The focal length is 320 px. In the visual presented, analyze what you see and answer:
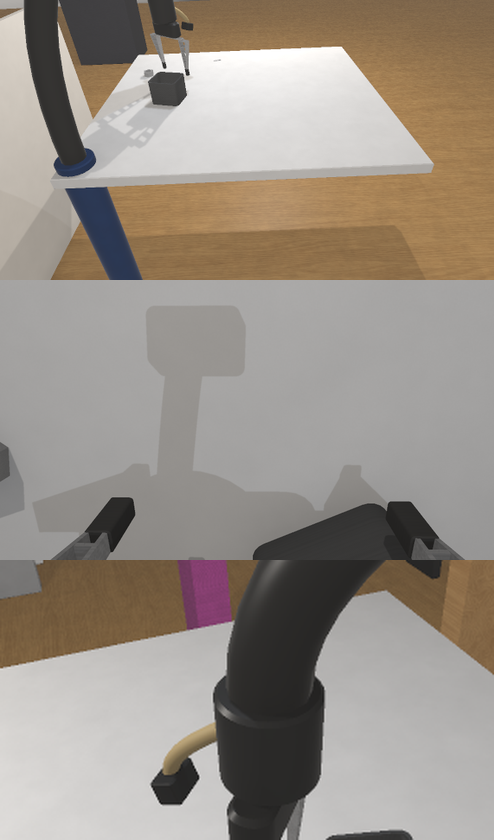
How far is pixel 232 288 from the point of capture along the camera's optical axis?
6.28 inches

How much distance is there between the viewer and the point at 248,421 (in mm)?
179

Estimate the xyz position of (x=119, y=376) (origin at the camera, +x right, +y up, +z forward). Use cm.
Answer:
(-7.0, 2.3, 17.4)

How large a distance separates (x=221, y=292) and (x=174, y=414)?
6.9 centimetres

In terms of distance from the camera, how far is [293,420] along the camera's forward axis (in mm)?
179

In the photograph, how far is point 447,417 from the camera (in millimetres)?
176

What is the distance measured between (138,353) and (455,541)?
0.727 ft

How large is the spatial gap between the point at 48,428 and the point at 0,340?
5.2cm

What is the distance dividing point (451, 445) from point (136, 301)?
189mm

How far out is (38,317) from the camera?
0.543 feet

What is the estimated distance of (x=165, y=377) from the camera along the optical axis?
17.3 centimetres

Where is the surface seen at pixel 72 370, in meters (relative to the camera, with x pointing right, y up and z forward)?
(-0.094, 0.027, 0.173)

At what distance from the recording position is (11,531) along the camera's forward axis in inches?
8.03

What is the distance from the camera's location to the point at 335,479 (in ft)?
0.619

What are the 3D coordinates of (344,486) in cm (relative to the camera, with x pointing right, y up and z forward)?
(5.8, -4.0, 19.0)

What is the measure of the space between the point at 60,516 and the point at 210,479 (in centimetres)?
9.9

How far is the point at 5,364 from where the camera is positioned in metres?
0.173

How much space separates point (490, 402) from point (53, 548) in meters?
0.277
